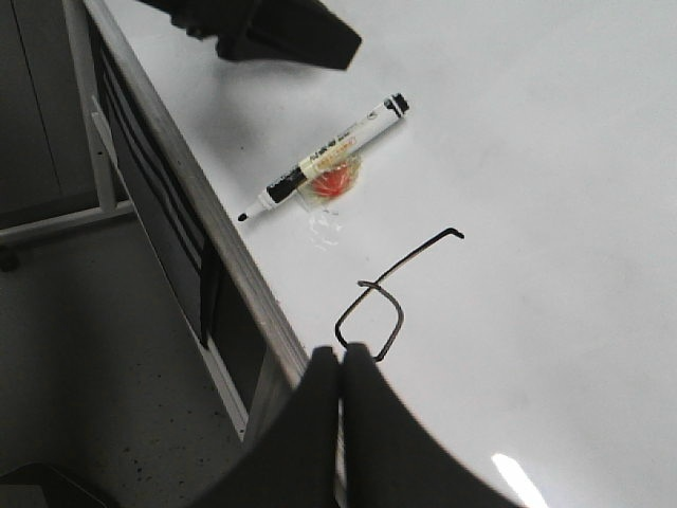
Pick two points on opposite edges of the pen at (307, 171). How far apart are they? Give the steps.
Real size: about 14.5 cm
Edge pixels: (241, 220), (404, 100)
Apparent size = sqrt((404 - 241)^2 + (220 - 100)^2) = 202 px
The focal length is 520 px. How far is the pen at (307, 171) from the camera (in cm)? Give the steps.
Depth = focal length * real size / apparent size = 520 * 14.5 / 202 = 37.3 cm
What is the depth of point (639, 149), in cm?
29.5
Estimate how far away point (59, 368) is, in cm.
118.6
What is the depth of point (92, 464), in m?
1.08
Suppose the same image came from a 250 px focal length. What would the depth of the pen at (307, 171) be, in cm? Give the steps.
Depth = focal length * real size / apparent size = 250 * 14.5 / 202 = 17.9 cm
